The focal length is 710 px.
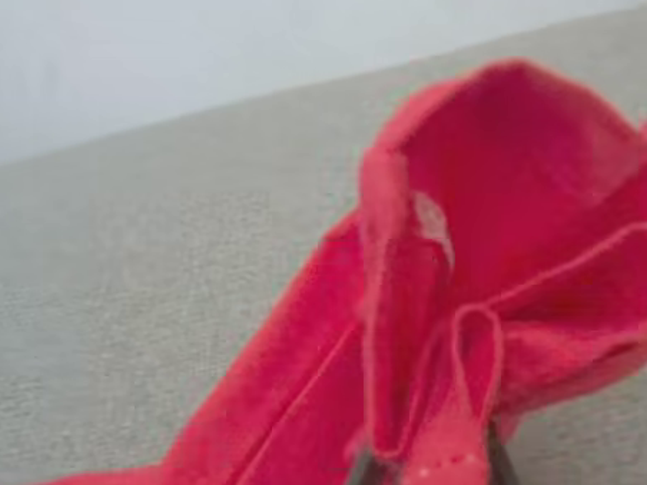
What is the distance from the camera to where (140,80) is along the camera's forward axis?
552mm

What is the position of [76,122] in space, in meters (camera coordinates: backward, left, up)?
(-0.568, 0.172, 0.081)

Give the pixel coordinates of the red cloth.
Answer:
[527, 241]

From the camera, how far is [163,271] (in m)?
0.30

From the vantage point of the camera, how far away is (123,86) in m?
0.55

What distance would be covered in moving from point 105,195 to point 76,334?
11.8 cm

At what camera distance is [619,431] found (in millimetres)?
166

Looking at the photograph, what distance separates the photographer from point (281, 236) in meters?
0.29

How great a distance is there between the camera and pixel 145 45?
21.22 inches

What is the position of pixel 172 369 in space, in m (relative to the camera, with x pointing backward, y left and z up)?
(-0.240, 0.049, -0.042)

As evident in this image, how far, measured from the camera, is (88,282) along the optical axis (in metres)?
0.31

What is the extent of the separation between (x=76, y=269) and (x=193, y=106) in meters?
0.26

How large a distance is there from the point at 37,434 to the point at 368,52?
37.7 centimetres

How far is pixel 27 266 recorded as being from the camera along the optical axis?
33.7cm
